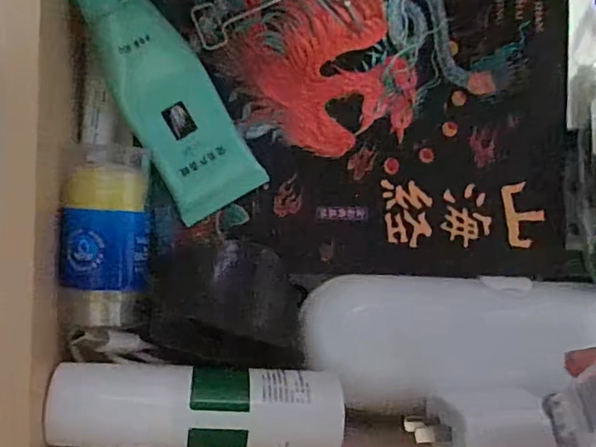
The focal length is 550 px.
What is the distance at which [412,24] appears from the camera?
0.930 ft

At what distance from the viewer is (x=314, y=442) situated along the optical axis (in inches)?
9.03

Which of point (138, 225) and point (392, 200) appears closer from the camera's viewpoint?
point (138, 225)

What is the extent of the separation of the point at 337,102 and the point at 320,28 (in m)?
0.04

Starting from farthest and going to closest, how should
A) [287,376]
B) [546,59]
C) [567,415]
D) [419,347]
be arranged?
[546,59] > [419,347] > [287,376] > [567,415]

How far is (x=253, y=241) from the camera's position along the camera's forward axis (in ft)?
0.88

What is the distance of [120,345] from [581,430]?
0.17 metres

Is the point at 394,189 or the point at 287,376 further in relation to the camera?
the point at 394,189

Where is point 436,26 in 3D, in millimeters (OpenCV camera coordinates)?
(70, -100, 286)

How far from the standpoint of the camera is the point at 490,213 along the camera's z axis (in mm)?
288

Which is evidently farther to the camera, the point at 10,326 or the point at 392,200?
the point at 392,200

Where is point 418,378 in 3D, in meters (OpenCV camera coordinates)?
(0.054, 0.070, 0.254)

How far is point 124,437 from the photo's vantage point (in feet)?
0.72

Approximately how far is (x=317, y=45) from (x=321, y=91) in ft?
0.08

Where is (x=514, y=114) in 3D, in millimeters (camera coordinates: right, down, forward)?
(111, -56, 294)

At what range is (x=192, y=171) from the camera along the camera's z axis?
25.4 centimetres

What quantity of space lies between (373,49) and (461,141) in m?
0.07

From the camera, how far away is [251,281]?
262 millimetres

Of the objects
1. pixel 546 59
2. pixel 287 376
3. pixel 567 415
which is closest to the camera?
pixel 567 415

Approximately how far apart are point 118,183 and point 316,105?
0.10 m

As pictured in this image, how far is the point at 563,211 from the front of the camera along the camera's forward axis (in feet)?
0.95

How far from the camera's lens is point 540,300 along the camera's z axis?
267mm

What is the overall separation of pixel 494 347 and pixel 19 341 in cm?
19.8
